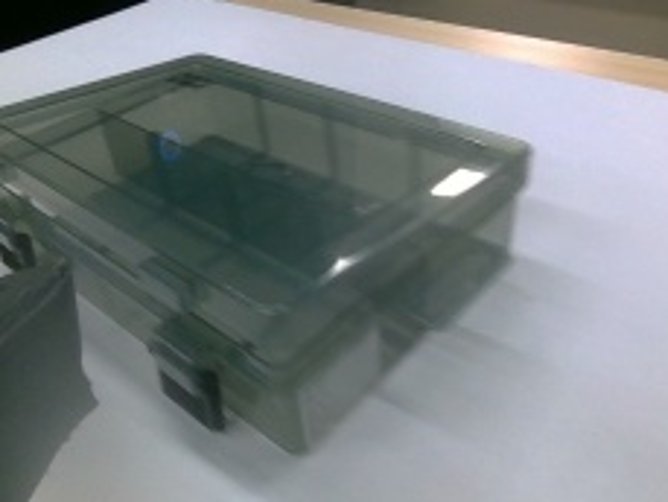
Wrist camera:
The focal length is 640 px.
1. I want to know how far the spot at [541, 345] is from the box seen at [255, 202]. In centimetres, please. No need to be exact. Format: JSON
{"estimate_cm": 12}
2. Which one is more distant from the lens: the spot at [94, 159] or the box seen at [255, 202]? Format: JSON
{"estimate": "spot at [94, 159]"}
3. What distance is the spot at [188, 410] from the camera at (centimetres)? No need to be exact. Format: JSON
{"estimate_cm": 20}
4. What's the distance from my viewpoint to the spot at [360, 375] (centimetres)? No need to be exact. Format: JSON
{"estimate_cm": 19}
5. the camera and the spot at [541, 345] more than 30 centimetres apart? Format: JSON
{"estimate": false}
